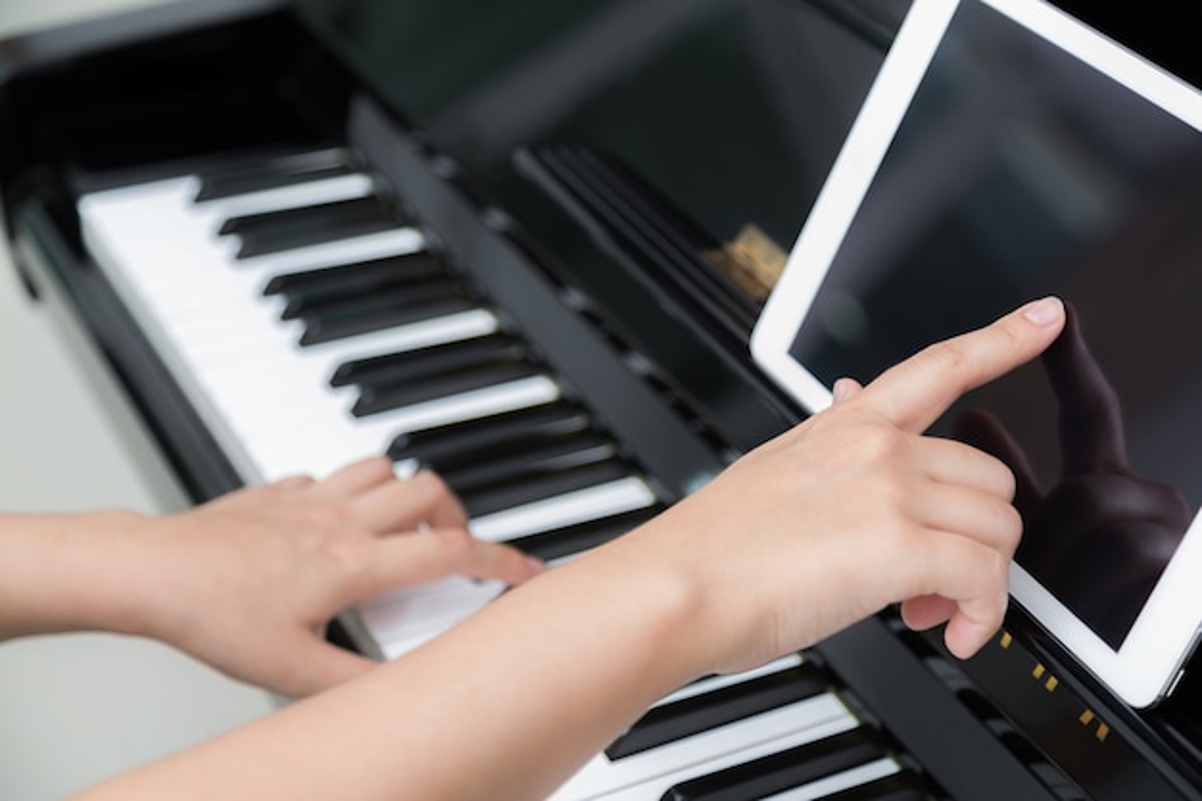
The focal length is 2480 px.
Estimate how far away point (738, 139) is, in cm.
100.4
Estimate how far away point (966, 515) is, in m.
0.797
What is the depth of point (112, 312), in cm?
116.6
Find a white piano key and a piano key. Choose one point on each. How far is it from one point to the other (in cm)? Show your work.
White piano key: at (565, 509), depth: about 102.5 cm
Piano key: at (717, 709), depth: about 92.8 cm
Offset in the image plane: about 9.1 cm
Depth offset = 102.5 - 92.8 = 9.7 cm
Distance = sqrt(offset in the image plane^2 + depth offset^2) = sqrt(9.1^2 + 9.7^2) = 13.3 cm
